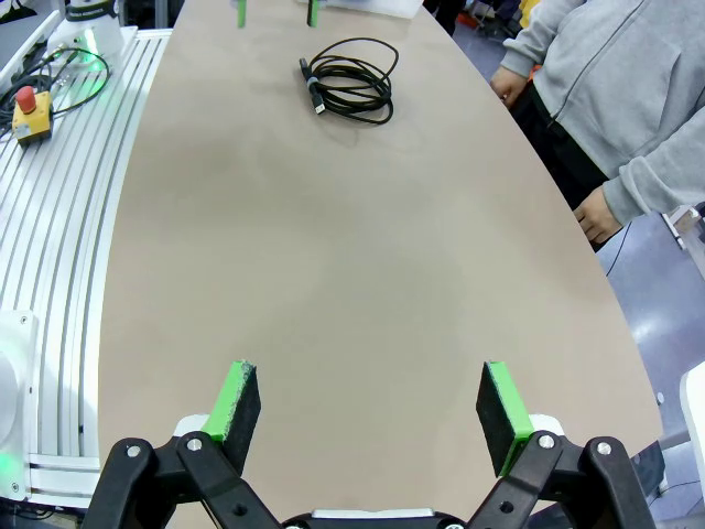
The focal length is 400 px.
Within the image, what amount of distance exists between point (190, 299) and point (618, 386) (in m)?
0.470

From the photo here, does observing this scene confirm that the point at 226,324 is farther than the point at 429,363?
No

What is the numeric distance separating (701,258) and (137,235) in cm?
350.7

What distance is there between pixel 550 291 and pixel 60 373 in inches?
23.52

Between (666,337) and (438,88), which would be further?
(666,337)

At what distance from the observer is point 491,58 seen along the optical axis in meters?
2.683

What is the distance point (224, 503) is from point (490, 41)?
3.721 meters

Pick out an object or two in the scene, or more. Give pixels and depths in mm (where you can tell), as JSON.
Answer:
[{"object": "red stop button", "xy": [28, 99], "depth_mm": 479}, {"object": "cable", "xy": [353, 79]}]

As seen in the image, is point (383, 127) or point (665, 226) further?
point (665, 226)

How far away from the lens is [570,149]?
2.187 ft

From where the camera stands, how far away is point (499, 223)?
1.558 feet

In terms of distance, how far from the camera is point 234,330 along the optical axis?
1.061 ft

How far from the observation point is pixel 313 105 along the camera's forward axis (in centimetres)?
49.8

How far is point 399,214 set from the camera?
439mm

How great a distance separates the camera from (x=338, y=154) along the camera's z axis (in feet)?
1.542

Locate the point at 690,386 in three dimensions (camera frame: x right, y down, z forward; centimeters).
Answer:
(123.8, 41.8, 106.7)

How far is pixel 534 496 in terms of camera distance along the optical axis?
0.232ft

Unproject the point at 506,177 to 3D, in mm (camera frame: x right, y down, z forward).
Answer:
(214, -135, 532)
